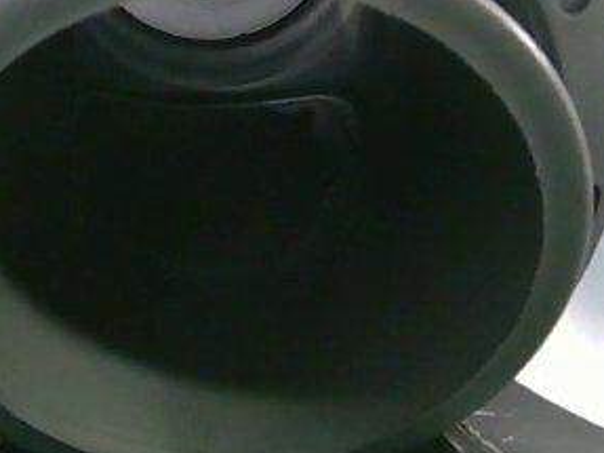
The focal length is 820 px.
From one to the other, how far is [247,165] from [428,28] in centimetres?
5.5

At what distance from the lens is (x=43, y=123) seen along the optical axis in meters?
0.104

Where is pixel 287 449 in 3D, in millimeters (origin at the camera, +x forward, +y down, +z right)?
(88, 23, -2)

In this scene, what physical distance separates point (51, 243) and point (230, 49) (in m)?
0.039

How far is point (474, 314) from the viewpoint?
0.084m

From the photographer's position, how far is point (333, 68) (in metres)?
0.114

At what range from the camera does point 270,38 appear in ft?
0.386

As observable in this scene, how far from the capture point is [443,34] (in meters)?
0.064

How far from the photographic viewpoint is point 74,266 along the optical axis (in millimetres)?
101

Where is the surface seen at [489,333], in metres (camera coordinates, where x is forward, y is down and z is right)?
(0.082, 0.010, 0.018)

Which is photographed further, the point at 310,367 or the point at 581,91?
the point at 310,367

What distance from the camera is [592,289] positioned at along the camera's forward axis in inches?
28.39

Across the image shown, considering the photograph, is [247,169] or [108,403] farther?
[247,169]

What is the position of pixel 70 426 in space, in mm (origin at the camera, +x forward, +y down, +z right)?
(83, 20, -23)

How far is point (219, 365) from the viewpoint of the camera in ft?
0.323

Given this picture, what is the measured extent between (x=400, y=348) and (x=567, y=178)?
28 mm

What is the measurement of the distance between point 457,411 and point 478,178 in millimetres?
23

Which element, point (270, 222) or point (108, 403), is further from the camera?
point (270, 222)

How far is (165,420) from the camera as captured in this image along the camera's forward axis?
0.090 metres
